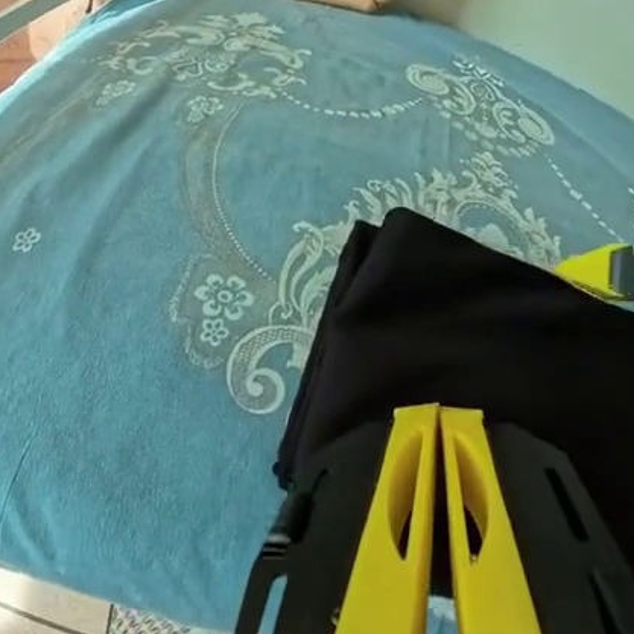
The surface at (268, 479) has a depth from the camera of 0.31 meters.
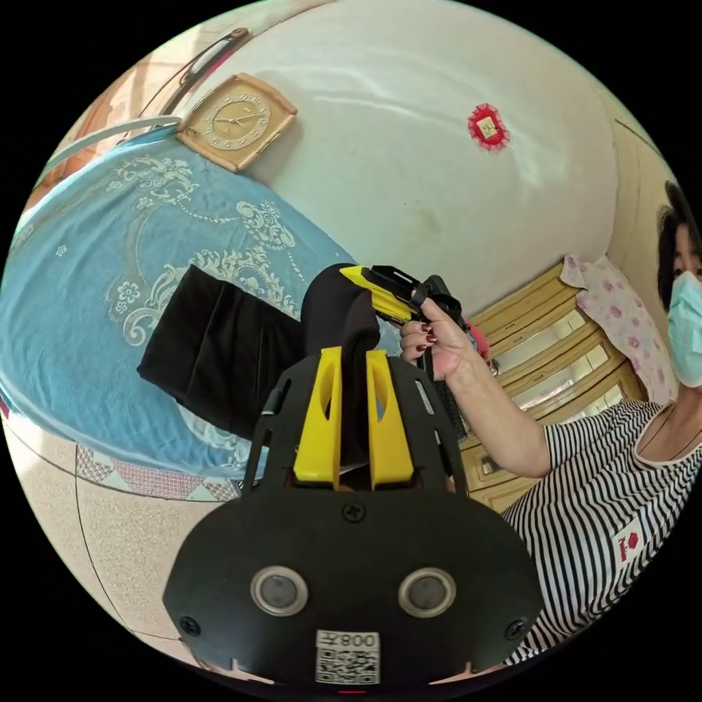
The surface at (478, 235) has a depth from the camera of 1.37 meters.
